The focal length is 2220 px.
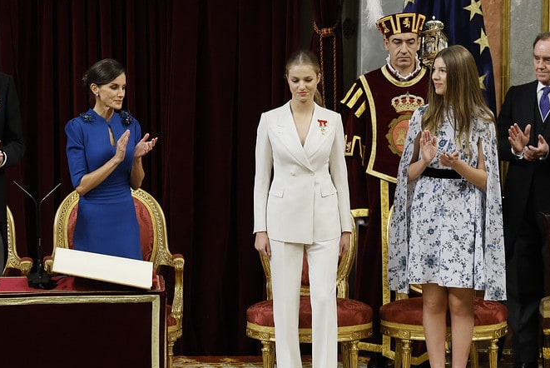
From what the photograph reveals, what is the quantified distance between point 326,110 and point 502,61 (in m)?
2.68

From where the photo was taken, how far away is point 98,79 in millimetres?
9916

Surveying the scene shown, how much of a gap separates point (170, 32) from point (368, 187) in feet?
6.18

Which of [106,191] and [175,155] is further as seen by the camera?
[175,155]

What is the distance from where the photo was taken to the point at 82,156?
9995 mm

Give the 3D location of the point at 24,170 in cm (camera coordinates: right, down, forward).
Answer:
(-147, -8, 1303)

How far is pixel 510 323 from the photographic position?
1185cm

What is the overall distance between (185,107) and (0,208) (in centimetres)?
316

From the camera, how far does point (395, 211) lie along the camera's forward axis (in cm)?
1034

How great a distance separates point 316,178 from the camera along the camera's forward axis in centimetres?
988

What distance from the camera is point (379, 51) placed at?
40.4 feet

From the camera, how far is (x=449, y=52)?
9.78 m

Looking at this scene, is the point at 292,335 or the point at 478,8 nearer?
the point at 292,335

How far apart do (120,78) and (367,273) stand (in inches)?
101

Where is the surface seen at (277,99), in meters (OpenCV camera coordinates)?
(0.01, -0.50, 13.01)

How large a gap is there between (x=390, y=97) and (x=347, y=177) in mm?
829

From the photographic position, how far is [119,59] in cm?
1313

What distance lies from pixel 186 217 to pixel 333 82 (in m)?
1.16

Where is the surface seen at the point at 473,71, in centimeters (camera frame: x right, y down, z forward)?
(88, -50, 984)

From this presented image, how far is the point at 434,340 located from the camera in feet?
32.9

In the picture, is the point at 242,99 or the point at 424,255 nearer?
the point at 424,255
